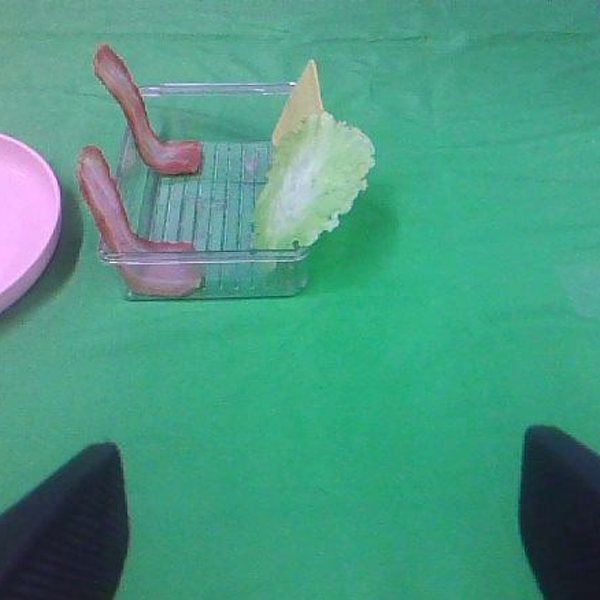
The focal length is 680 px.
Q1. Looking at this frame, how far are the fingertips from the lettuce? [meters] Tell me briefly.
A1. About 0.346 m from the lettuce.

